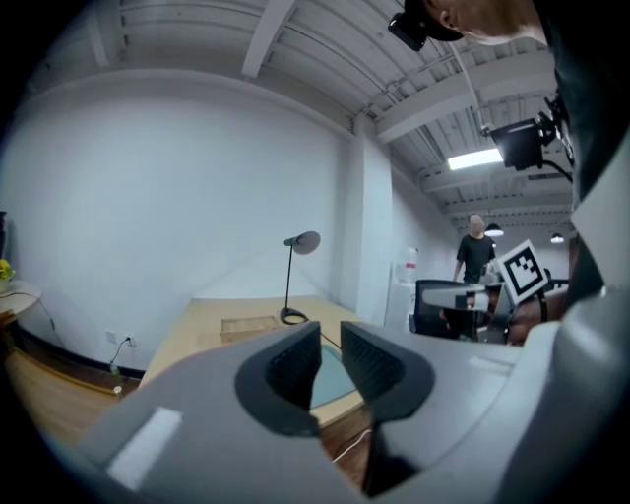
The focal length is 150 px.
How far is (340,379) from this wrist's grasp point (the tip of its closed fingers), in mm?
403

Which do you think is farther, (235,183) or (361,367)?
(235,183)

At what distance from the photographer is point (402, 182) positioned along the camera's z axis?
2298mm

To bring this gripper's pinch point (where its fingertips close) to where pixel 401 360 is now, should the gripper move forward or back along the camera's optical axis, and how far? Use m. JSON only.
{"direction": "back", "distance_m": 0.059}

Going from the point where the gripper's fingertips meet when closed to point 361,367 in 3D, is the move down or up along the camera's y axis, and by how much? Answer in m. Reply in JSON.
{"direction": "down", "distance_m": 0.022}

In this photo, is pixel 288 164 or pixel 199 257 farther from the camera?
pixel 288 164

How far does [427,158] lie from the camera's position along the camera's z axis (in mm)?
2262

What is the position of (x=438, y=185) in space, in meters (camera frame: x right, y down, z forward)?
(2.602, -1.428, 2.521)

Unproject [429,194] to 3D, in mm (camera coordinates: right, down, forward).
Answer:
(2753, -1412, 3014)

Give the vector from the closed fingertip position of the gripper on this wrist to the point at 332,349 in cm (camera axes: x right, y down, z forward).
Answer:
(4.6, 31.6, 38.6)

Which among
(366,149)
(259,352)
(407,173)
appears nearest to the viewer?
(259,352)

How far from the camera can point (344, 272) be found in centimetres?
144.2

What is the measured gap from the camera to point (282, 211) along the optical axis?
1.13 m

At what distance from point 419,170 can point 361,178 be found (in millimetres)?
2388

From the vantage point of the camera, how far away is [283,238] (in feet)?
3.76

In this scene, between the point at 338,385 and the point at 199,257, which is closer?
the point at 338,385

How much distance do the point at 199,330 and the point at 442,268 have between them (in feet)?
16.58

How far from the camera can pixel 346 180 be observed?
152.6 cm

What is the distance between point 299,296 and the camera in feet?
4.04

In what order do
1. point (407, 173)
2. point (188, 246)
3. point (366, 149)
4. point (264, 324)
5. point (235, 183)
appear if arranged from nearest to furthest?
point (264, 324), point (188, 246), point (235, 183), point (366, 149), point (407, 173)

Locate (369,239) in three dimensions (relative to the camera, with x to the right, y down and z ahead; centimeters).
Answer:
(50.4, -11.6, 139.4)

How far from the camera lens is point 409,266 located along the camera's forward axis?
178.5cm

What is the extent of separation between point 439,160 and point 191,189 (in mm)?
3565

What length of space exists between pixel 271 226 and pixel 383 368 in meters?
1.12

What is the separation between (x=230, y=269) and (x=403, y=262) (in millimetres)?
2002

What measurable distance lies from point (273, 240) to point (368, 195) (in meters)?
1.03

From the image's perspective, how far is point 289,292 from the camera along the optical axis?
1.19 metres
